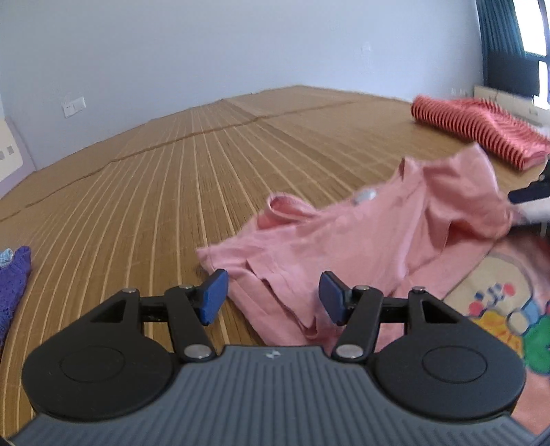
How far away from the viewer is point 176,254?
227 mm

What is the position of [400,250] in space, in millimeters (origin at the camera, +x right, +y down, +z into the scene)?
(90, 23, 169)

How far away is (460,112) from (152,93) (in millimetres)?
1544

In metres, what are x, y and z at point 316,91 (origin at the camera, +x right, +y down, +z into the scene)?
(0.192, -0.610, 1.097)

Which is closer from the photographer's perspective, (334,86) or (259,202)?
(259,202)

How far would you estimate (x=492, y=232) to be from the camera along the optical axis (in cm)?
17.1

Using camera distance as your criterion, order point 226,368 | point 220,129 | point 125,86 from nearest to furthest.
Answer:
point 226,368, point 220,129, point 125,86

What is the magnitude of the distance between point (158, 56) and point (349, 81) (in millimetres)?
1374

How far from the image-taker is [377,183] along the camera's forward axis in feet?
0.940

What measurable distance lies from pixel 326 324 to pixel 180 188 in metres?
0.294

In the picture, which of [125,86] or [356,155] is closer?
[356,155]

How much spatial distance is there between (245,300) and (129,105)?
5.223 feet

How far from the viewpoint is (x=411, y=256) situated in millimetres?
174

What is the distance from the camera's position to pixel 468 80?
210.6 centimetres

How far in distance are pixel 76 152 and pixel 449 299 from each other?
1709 mm

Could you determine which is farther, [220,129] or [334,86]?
[334,86]

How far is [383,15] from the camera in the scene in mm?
1495

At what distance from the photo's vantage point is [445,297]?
145 millimetres

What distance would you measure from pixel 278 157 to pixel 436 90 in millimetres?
2614

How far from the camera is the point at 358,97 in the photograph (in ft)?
2.696

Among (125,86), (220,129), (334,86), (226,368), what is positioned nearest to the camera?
(226,368)

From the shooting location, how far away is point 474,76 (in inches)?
82.94

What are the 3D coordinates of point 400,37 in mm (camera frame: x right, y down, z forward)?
(1104, -1619, 1637)
